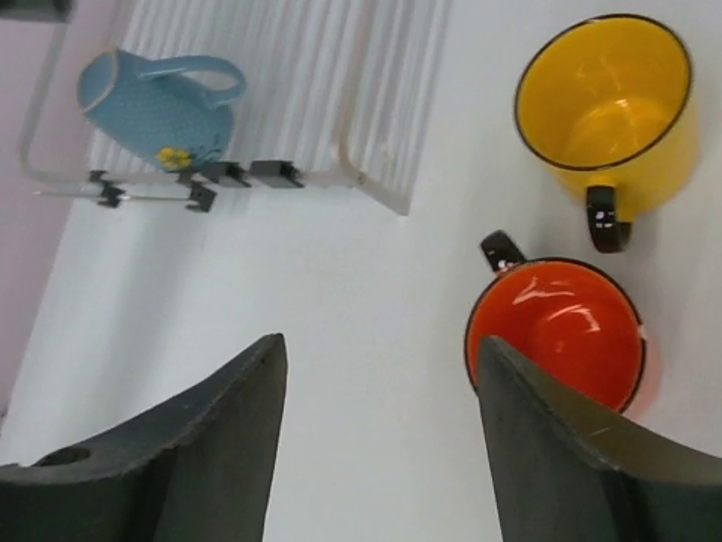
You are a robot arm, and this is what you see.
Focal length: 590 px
The orange mug seen at (559,334) vs the spot at pixel (382,452), which is nearer the lens? Answer: The orange mug seen at (559,334).
What distance is there between the spot at pixel (3,44) and the orange mug seen at (559,334)? Answer: 683 mm.
What's the depth of the spot at pixel (233,89) in this frame? Answer: 505 mm.
